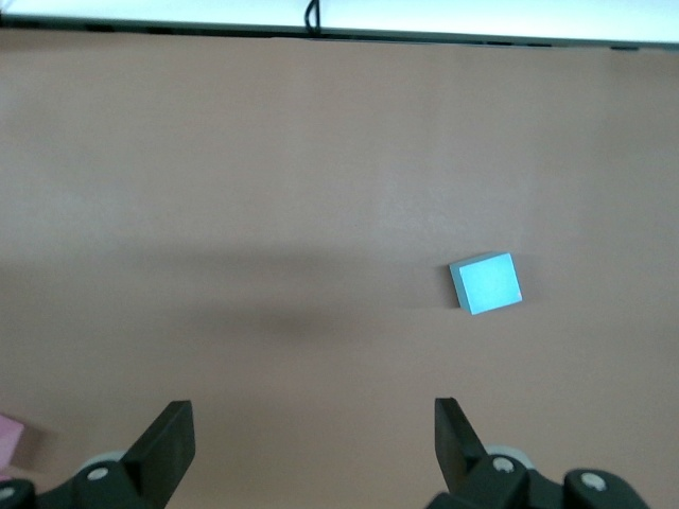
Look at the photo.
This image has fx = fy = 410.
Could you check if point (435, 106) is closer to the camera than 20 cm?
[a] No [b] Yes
a

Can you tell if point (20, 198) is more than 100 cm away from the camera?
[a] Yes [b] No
b

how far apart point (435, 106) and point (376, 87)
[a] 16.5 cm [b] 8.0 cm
b

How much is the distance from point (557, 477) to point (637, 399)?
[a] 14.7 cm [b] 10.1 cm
a

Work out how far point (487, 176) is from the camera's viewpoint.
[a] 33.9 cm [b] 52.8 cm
b

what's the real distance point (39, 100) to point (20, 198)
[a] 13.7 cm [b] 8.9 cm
a

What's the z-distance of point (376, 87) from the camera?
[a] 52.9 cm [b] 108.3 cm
a

